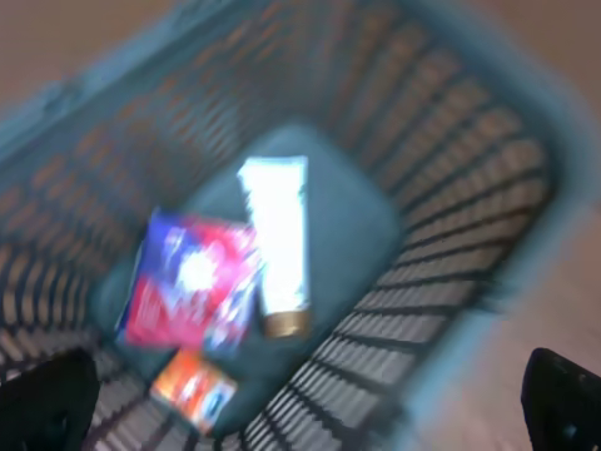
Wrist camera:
In a largest-first ranking, would it be wrong to place the purple pouch ahead of the orange packet at (x=195, y=385)?
no
Suppose the right arm holds the orange packet at (x=195, y=385) and the left arm holds the purple pouch, each across its width. Which arm has its fingers farther apart, left arm or right arm?
left arm
